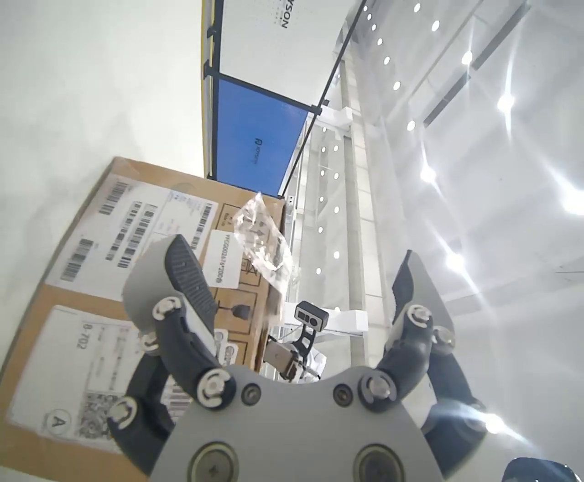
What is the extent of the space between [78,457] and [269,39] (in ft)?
7.99

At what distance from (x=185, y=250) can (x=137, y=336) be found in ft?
0.31

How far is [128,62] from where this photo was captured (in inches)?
6.77

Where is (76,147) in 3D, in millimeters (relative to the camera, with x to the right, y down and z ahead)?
(-161, -68, 147)

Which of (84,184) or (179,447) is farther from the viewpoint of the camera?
(84,184)

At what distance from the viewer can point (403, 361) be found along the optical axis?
6.7 cm

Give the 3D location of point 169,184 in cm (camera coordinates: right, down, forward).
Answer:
(-11.7, -5.2, 19.4)

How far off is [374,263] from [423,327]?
6008 mm

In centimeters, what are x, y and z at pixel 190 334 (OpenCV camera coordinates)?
(-3.7, 3.2, 7.3)

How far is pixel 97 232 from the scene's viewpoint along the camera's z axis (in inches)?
6.38

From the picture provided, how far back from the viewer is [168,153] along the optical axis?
294 millimetres

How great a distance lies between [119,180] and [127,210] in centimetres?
3.1

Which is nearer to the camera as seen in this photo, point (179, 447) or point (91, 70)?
point (179, 447)

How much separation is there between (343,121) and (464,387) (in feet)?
25.89

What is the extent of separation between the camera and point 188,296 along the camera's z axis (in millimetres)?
85

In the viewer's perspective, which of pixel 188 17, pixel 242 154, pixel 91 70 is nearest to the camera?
pixel 91 70

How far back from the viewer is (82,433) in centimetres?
11.5

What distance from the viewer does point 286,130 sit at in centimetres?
241.2

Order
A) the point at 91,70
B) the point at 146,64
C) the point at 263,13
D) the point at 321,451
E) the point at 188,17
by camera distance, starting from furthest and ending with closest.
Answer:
the point at 263,13, the point at 188,17, the point at 146,64, the point at 91,70, the point at 321,451

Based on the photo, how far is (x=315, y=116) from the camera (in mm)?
2252

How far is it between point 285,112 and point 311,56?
0.55 meters

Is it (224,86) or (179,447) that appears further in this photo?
(224,86)

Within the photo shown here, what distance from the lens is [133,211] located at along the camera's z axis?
0.18 meters
